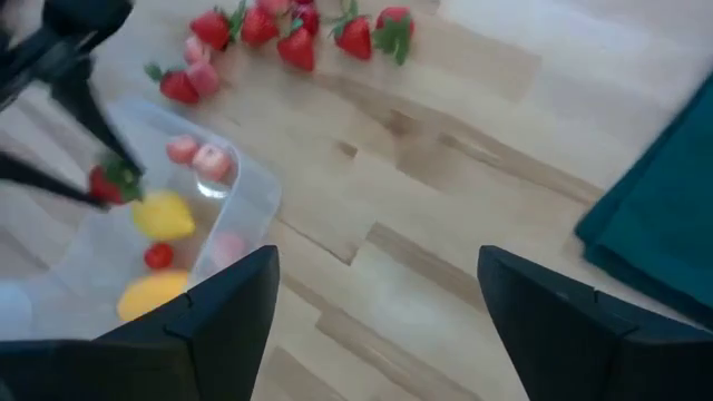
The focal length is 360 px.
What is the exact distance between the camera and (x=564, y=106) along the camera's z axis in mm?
270

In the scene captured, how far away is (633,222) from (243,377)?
26.3cm

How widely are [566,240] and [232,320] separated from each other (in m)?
0.256

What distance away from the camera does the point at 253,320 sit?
81 mm

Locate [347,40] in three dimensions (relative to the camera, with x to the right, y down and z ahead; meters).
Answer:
(-0.006, -0.130, 0.298)

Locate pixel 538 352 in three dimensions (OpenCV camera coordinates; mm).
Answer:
(42, 35, 82)

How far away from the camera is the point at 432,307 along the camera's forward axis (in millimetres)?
273

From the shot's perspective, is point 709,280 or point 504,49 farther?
point 504,49

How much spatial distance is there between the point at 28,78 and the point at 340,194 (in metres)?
0.213

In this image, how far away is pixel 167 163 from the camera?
35.7cm

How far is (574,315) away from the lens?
2.80 inches

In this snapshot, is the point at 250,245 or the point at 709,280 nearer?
the point at 709,280

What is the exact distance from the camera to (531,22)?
286 mm

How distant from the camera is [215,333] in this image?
6.2 cm

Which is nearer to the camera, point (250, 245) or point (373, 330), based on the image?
point (373, 330)

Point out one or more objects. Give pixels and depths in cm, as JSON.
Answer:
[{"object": "strawberry", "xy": [107, 184], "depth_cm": 23.9}]

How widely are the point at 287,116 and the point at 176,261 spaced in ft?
0.556

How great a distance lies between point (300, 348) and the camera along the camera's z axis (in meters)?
0.294
